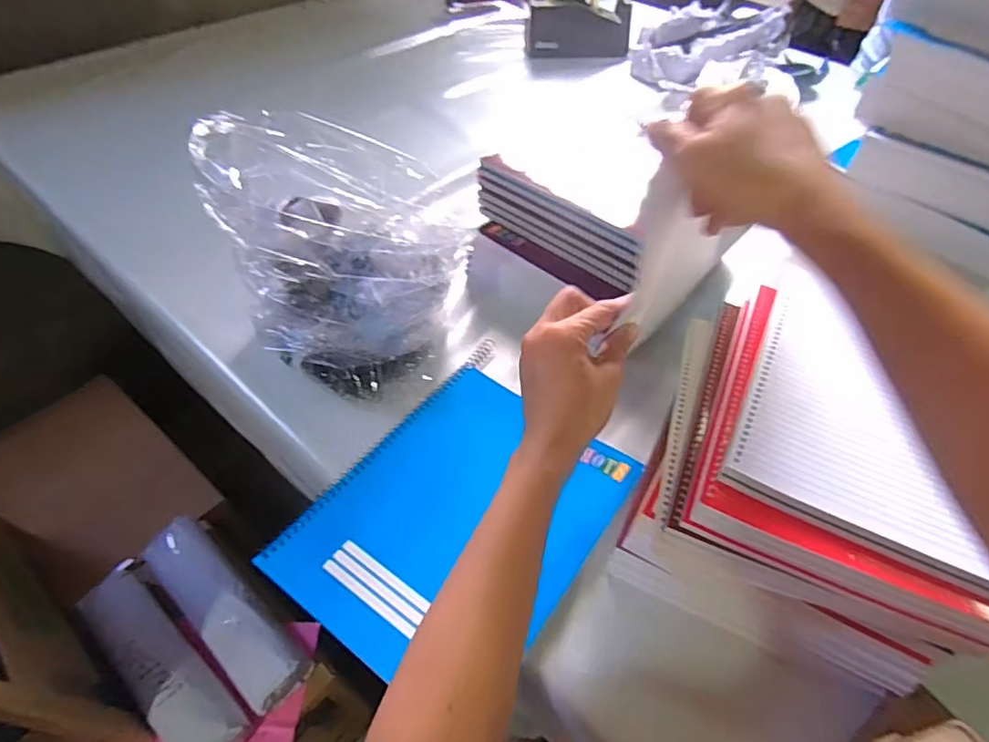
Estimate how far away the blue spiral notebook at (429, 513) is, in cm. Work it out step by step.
Opposite edges: (599, 441), (382, 681)
Real size ≈ 26.6 cm
Apparent size = sqrt((599 - 382)^2 + (681 - 441)^2) = 324 px
Focal length ≈ 560 px
Distance = focal length * real size / apparent size = 560 * 26.6 / 324 = 46.0 cm
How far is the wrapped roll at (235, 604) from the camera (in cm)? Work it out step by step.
Opposite edges: (161, 530), (287, 693)
Real size ≈ 27.9 cm
Apparent size = sqrt((287 - 161)^2 + (693 - 530)^2) = 206 px
Distance = focal length * real size / apparent size = 560 * 27.9 / 206 = 75.8 cm
